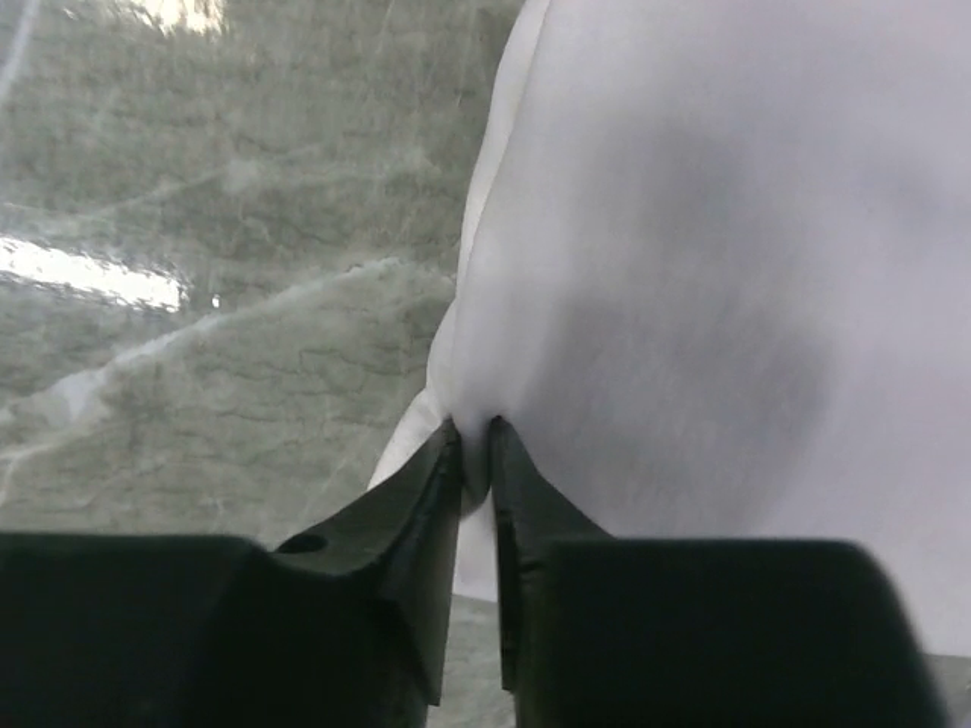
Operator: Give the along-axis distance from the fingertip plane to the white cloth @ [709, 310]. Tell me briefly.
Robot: Around 2.6 cm forward.
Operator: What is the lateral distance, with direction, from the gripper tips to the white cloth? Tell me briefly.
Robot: 5.9 cm to the right, roughly.
